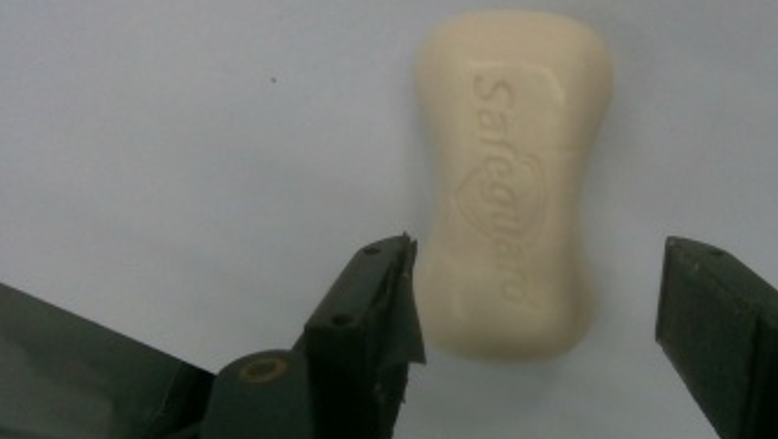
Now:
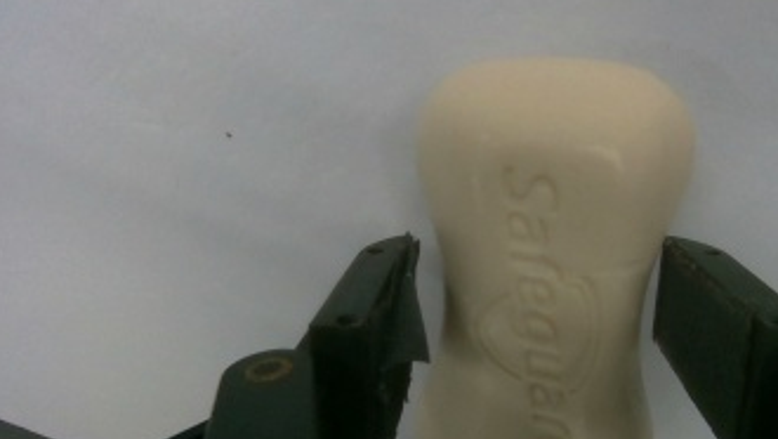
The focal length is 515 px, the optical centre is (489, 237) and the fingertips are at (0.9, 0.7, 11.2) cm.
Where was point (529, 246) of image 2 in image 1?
[493, 134]
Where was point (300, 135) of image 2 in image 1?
[328, 79]
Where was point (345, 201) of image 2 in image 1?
[360, 129]
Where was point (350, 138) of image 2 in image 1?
[365, 80]
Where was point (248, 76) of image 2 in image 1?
[290, 35]
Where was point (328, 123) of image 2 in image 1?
[350, 69]
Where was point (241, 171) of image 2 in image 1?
[282, 108]
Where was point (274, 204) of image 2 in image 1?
[306, 134]
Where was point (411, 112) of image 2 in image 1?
[412, 59]
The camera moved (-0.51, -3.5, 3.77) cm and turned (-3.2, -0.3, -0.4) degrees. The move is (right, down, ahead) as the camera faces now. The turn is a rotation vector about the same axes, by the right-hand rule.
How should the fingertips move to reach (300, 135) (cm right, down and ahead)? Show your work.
In image 1: (328, 79)
Lens distortion: small
Corrected for the turn = (328, 79) rotated by (3.2, 0.3, 0.4) degrees = (329, 46)
Disparity in y = 46 − 135 = -89 px
Pixels from centre = 46 − 237 = -191 px
Depth = (focal length × move down − pixels from centre × move ahead) / disparity = (515 × (-3.5) − (-191) × 3.77) / (-89) = (-1802.5 − (-720.07)) / (-89) = -1082.43 / (-89) = 12.2 cm
Right of the camera = (x − centre x) × depth / focal length = (300 − 489) × 12.2 / 515 = -4.5 cm
Down from the camera = (y − centre y) × depth / focal length = (135 − 237) × 12.2 / 515 = -2.4 cm
Offset = (right, down, depth) − fingertips = (-4.5, -2.4, 12.2) − (0.9, 0.7, 11.2) = (-5.4, -3.1, 1.0) cm
If I closed now, would that point be between the fingertips? no
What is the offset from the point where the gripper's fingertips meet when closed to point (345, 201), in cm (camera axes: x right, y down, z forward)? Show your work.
In image 1: (360, 129)
Lens distortion: small
Corrected for the turn = (360, 129) rotated by (3.2, 0.3, 0.4) degrees = (362, 98)
Disparity in y = 98 − 201 = -103 px
Pixels from centre = 98 − 237 = -139 px
Depth = (focal length × move down − pixels from centre × move ahead) / disparity = (515 × (-3.5) − (-139) × 3.77) / (-103) = (-1802.5 − (-524.03)) / (-103) = -1278.47 / (-103) = 12.4 cm
Right of the camera = (x − centre x) × depth / focal length = (345 − 489) × 12.4 / 515 = -3.5 cm
Down from the camera = (y − centre y) × depth / focal length = (201 − 237) × 12.4 / 515 = -0.9 cm
Offset = (right, down, depth) − fingertips = (-3.5, -0.9, 12.4) − (0.9, 0.7, 11.2) = (-4.4, -1.6, 1.2) cm
If I closed now, would that point be between the fingertips? no
